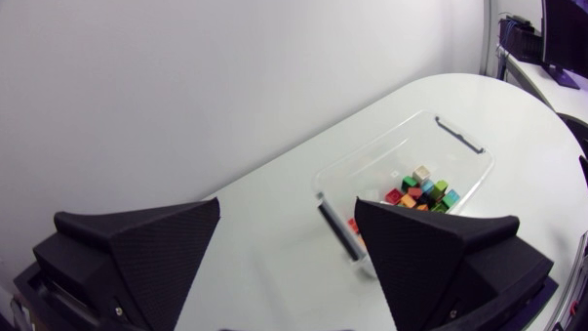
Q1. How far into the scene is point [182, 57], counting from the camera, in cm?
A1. about 39.0 cm

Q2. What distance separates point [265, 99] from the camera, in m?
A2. about 0.547 m

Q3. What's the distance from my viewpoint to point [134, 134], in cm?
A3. about 42.4 cm

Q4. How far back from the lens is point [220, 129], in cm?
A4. about 53.7 cm

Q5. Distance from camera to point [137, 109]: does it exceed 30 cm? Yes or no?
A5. yes

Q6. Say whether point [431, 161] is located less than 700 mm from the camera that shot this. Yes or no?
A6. yes

